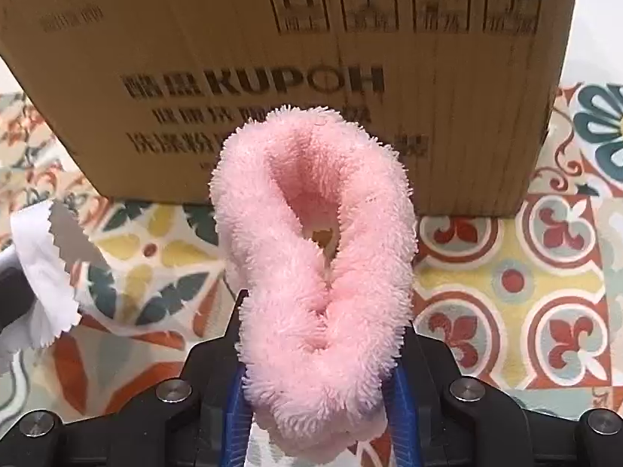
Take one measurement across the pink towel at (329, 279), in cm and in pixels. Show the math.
Physical span ~ 3.6 cm
Edge pixels: (249, 293), (411, 265)
Span in the image = sqrt((411 - 249)**2 + (293 - 265)**2) = 164 px
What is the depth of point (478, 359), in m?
0.17
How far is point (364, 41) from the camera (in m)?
0.14
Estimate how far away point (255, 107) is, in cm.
17.4
